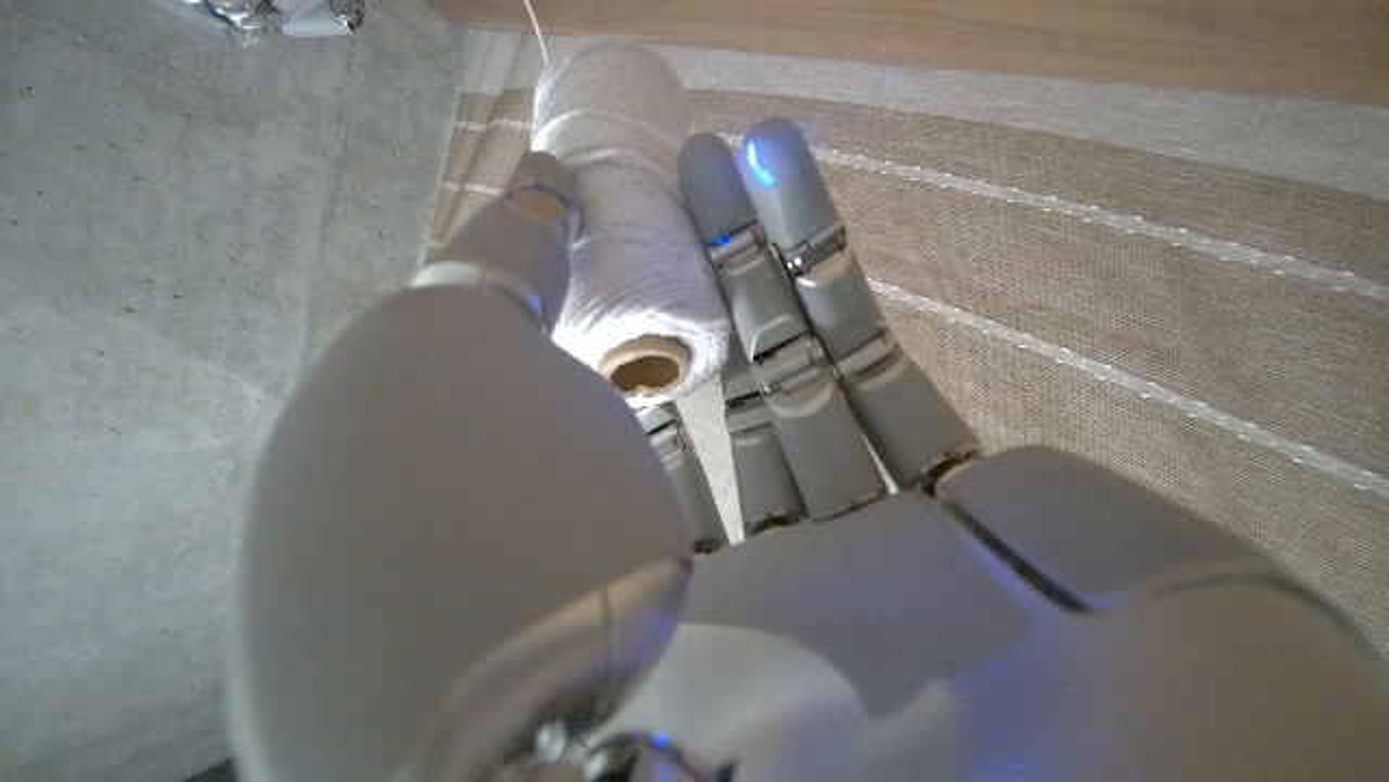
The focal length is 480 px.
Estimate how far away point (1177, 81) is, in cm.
38.0
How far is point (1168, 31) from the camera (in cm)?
34.0
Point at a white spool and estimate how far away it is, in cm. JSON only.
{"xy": [643, 318], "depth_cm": 11.0}
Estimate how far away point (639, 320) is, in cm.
11.0
